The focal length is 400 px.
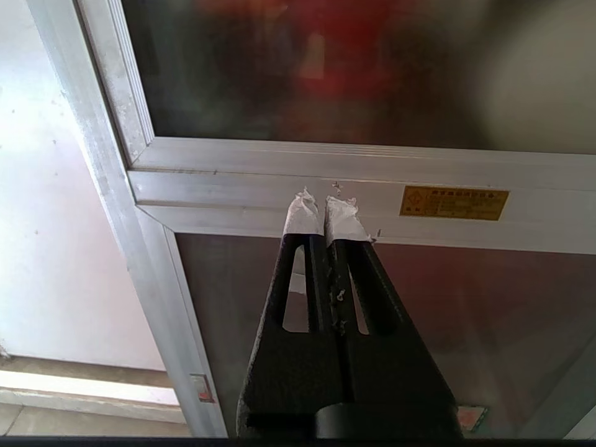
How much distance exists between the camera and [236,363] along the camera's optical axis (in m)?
0.56

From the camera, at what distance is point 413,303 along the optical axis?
1.465ft

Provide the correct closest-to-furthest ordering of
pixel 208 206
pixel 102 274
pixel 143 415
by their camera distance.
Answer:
1. pixel 208 206
2. pixel 102 274
3. pixel 143 415

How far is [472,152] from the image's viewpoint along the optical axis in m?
0.33

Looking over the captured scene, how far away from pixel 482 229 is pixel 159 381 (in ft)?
3.05

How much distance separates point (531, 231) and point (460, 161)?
9.9 cm

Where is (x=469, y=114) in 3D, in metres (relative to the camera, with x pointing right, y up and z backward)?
(0.135, 0.086, -0.320)

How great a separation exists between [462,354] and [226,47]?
0.43 meters

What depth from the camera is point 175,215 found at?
398 mm

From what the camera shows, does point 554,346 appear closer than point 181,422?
Yes

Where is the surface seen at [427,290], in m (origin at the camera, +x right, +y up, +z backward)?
(0.137, -0.071, -0.429)

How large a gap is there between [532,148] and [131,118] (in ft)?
1.11

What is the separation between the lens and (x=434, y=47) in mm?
293

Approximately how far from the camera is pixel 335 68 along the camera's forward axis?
309 millimetres

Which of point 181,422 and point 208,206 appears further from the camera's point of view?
point 181,422

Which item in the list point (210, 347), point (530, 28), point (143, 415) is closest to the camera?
point (530, 28)

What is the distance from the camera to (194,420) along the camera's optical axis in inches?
27.15

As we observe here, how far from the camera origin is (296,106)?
329 millimetres

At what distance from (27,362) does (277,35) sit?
1.17 meters

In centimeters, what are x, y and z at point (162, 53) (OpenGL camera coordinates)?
(-10.6, 13.3, -30.8)

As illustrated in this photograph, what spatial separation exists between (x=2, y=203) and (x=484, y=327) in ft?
2.65

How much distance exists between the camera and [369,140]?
1.112ft

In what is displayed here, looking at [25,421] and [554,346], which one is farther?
[25,421]
